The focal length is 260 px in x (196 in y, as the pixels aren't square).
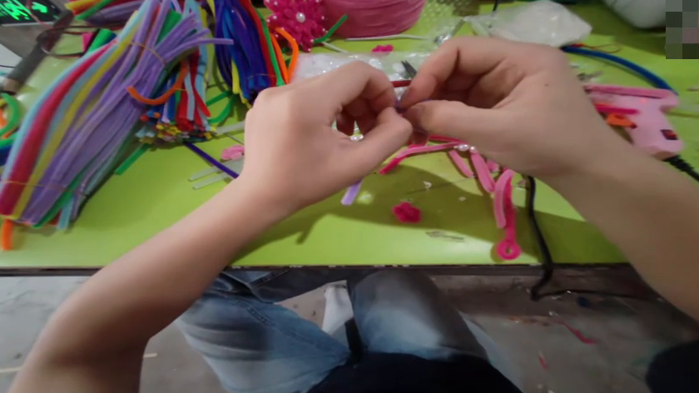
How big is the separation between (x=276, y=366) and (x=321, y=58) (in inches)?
22.04

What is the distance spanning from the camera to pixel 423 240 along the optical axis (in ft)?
0.736

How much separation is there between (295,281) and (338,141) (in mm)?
358

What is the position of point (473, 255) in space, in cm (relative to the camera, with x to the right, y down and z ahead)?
(10.0, 6.4, 22.1)

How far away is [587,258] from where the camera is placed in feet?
0.727

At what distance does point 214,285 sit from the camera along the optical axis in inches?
15.21

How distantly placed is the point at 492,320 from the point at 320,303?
0.590 metres

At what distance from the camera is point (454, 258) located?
0.220 m

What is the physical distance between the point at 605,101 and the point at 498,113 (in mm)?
252

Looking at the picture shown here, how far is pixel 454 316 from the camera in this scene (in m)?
0.451

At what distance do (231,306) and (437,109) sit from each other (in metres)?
0.437

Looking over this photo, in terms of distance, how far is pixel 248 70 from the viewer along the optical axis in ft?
0.910

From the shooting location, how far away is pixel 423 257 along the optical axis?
21.9 cm

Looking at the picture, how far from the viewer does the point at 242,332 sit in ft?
1.227

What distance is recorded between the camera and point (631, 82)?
33.5 cm

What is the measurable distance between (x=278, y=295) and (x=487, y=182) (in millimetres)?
372

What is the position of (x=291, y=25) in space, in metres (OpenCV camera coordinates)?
(-0.075, -0.286, 0.331)

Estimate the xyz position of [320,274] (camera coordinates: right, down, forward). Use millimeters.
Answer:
(-51, 173, 428)
